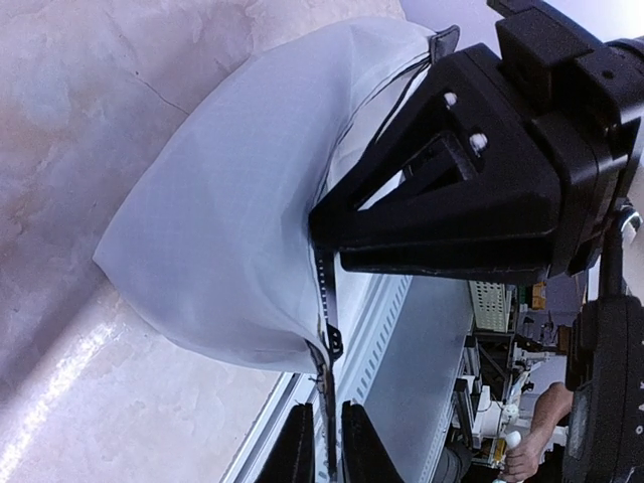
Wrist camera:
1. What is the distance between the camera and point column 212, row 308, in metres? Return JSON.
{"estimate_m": 0.102}
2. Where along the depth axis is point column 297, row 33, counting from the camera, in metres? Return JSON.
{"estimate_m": 0.249}
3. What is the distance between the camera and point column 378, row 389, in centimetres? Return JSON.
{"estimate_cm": 35.6}
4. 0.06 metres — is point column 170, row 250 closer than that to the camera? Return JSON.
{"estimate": false}
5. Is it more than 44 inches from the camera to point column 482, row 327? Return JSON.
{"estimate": false}
